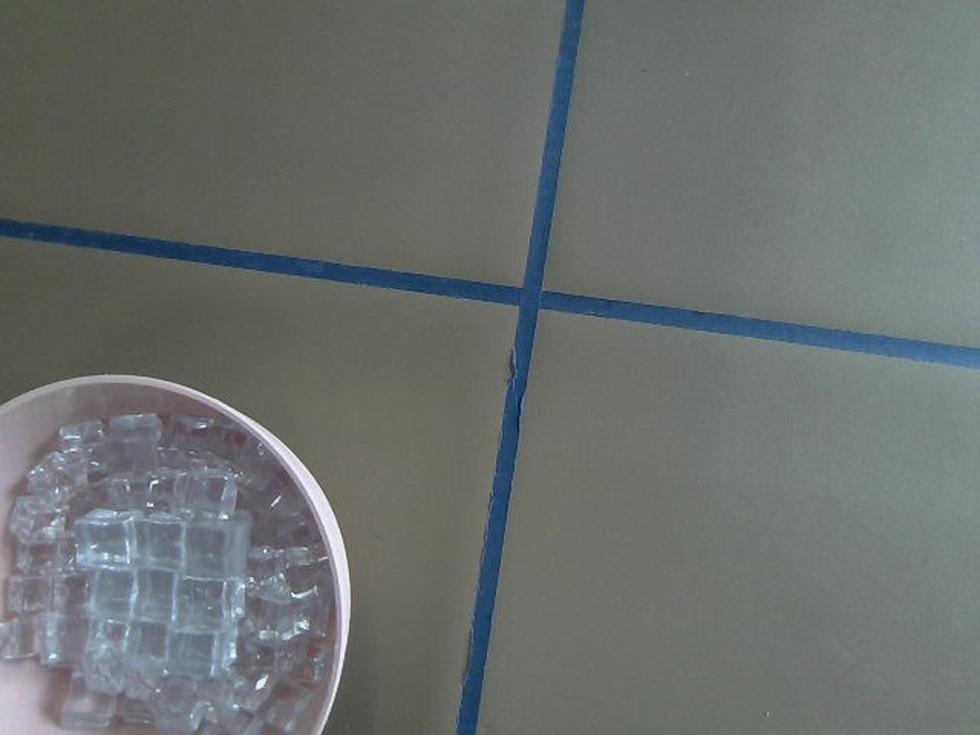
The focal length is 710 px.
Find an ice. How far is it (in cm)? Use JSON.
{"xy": [107, 532], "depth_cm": 33.2}
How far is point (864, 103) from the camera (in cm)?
37.8
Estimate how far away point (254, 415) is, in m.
0.393
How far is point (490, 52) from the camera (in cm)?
39.5
